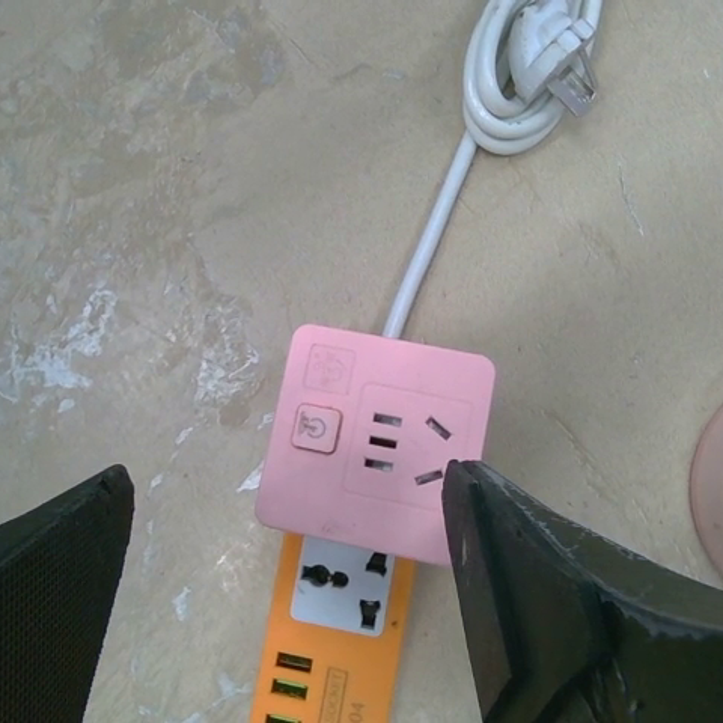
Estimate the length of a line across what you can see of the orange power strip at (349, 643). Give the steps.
Actual span ~ 4.7 cm
Edge pixels: (269, 627), (399, 653)
Span in the image = sqrt((399 - 269)**2 + (653 - 627)**2) = 133 px
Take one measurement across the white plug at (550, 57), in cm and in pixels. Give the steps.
Actual span ~ 3.0 cm
Edge pixels: (508, 57), (586, 57)
Span in the image = 586 - 508 = 78 px
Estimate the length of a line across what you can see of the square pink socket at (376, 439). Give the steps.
Actual span ~ 5.8 cm
Edge pixels: (354, 545), (398, 340)
Span in the image = sqrt((398 - 354)**2 + (545 - 340)**2) = 210 px
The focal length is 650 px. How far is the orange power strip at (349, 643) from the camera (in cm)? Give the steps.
Distance = focal length * actual span / span in the image = 650 * 4.7 / 133 = 23.0 cm
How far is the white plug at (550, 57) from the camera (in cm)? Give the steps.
Distance = focal length * actual span / span in the image = 650 * 3.0 / 78 = 25.0 cm
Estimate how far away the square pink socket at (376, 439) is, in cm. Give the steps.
Distance = focal length * actual span / span in the image = 650 * 5.8 / 210 = 18.0 cm
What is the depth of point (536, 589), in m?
0.092
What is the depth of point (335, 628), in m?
0.231
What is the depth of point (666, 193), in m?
0.272
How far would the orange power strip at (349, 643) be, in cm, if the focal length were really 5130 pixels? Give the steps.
Distance = focal length * actual span / span in the image = 5130 * 4.7 / 133 = 181.3 cm
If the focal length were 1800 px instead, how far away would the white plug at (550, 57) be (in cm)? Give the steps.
Distance = focal length * actual span / span in the image = 1800 * 3.0 / 78 = 69.2 cm
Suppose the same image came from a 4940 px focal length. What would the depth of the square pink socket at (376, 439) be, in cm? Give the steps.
Distance = focal length * actual span / span in the image = 4940 * 5.8 / 210 = 136.4 cm
